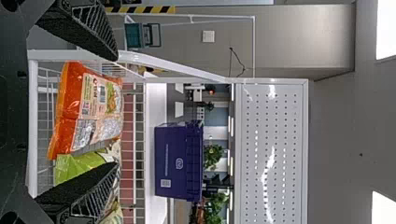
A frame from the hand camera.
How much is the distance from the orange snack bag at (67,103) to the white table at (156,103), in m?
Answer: roughly 1.164 m
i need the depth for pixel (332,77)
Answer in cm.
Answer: Close to 249.2 cm.
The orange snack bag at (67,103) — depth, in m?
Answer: Close to 0.319 m.
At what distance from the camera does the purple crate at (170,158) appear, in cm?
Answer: I'd say 141.6 cm.
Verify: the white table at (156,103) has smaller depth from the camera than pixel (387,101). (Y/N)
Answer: Y
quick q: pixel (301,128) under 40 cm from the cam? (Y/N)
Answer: N
